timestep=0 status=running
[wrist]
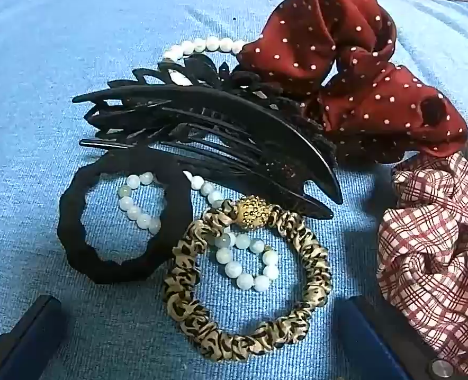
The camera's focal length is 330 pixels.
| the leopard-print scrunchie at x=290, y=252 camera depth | 11.8 cm |
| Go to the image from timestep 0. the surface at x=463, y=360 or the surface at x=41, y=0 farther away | the surface at x=41, y=0 |
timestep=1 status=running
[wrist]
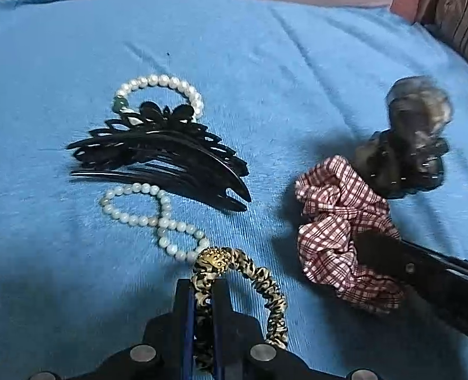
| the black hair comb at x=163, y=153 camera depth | 18.1 cm |
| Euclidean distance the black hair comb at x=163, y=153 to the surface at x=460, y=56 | 64.1 cm |
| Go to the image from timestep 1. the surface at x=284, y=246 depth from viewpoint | 19.0 cm |
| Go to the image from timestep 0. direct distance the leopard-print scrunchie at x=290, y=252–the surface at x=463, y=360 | 7.7 cm |
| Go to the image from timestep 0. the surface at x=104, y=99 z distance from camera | 11.4 cm |
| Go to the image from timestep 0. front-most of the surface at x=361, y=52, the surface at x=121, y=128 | the surface at x=361, y=52 |
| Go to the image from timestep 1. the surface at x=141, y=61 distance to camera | 28.0 cm |
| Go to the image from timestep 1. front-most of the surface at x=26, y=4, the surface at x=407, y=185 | the surface at x=407, y=185 |
